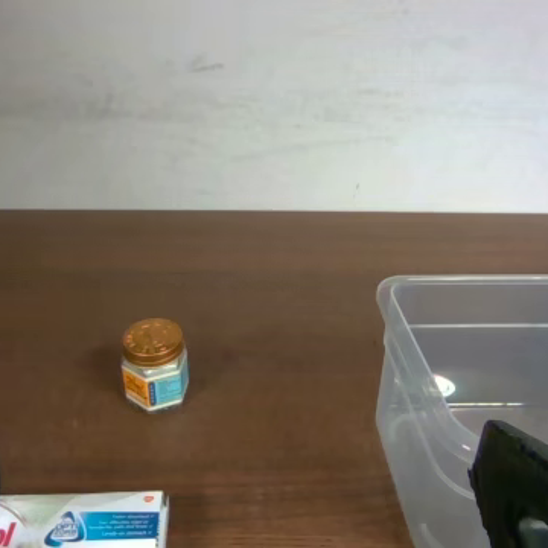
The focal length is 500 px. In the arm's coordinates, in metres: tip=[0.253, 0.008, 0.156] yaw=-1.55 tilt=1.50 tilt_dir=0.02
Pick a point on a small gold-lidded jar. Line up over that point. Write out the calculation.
Small gold-lidded jar: at (156, 355)
Spot straight below the gripper: below the image
Gap right in the image ≈ -0.053 m
Gap up in the image ≈ 0.184 m
Image right, in the arm's axes = (cos(yaw), sin(yaw)) = (cos(-1.55), sin(-1.55)) = (0.021, -1.000)
Image up, in the arm's axes = (-sin(yaw), cos(yaw)) = (1.000, 0.021)
Move = gap right × image right + gap up × image up = -0.053 × (0.021, -1.000) + 0.184 × (1.000, 0.021) = (0.183, 0.057) m
Target = tip + move = (0.253, 0.008) + (0.183, 0.057) = (0.436, 0.065) m
Distance to move = √(0.183² + 0.057²) = 0.192 m
Lined up before moving (within 0.02 m)? 0.192 ≥ 0.02, so no
